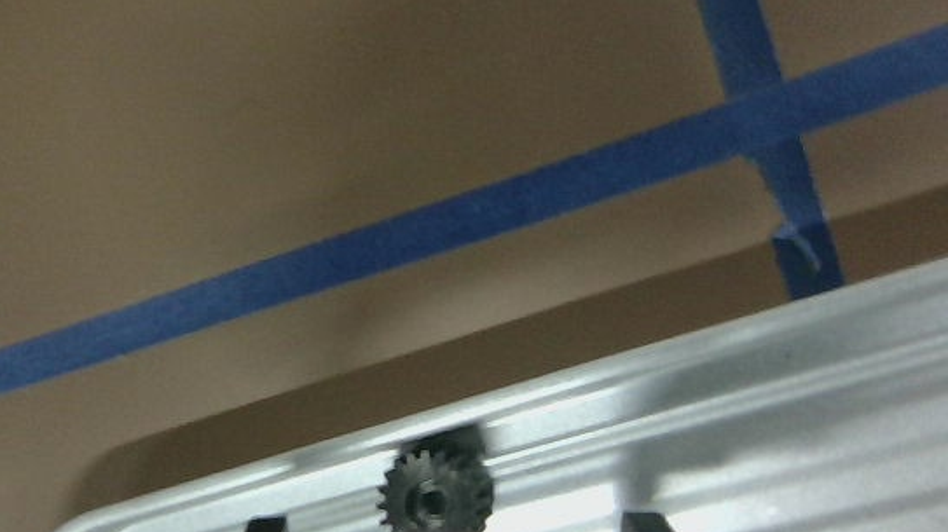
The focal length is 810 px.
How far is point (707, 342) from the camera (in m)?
0.144
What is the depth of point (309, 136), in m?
0.163
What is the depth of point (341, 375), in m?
0.168
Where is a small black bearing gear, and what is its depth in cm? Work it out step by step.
Pixel: (437, 492)
Edges: (383, 499), (490, 512)
Size in pixels = √((490 − 383)² + (512 − 499)²) = 108 px
True size ≈ 2.1 cm
Distance = focal length × true size / size in pixels = 810 × 2.1 / 108 = 15.8 cm
